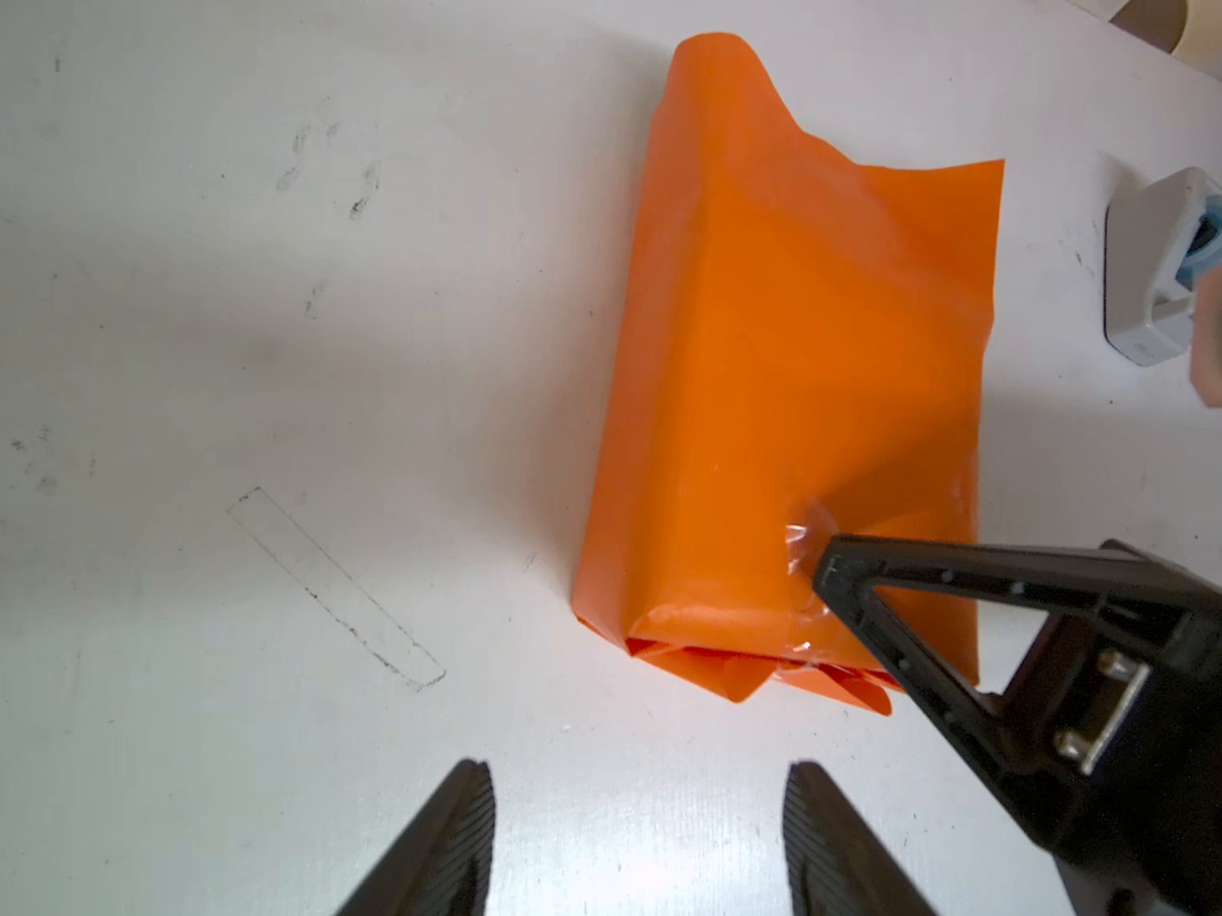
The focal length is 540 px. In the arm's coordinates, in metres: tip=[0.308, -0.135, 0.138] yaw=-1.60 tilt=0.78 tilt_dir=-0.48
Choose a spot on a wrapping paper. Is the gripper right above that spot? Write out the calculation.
Wrapping paper: at (781, 380)
Where the gripper would land: (511, 694)
Offset right in the picture ≈ 0.080 m
Offset up in the picture ≈ 0.106 m
Picture right, in the arm's axes = (cos(yaw), sin(yaw)) = (cos(-1.60), sin(-1.60)) = (-0.029, -1.000)
Picture up, in the arm's axes = (-sin(yaw), cos(yaw)) = (1.000, -0.029)
Move = offset right × picture right + offset up × picture up = 0.080 × (-0.029, -1.000) + 0.106 × (1.000, -0.029) = (0.104, -0.083) m
New position = tip + move = (0.308, -0.135) + (0.104, -0.083) = (0.412, -0.218) m
Distance to move = √(0.104² + (-0.083)²) = 0.133 m
Lined up (within 0.02 m)? 0.133 ≥ 0.02, so no
